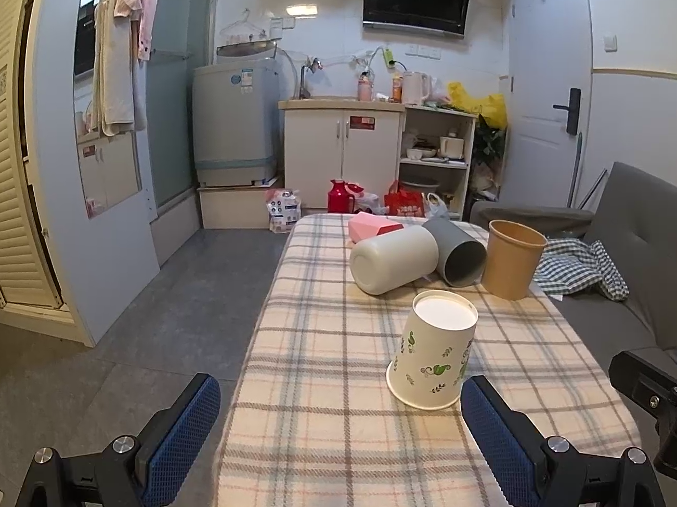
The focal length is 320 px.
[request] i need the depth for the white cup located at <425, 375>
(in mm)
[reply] Roughly 236 millimetres.
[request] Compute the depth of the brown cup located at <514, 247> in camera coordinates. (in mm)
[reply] Roughly 359 millimetres.
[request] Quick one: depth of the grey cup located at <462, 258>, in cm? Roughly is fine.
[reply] Roughly 44 centimetres.
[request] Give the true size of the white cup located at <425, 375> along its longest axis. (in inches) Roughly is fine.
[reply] Roughly 4 inches.
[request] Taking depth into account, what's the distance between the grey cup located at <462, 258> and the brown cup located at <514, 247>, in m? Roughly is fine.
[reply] Roughly 0.10 metres.
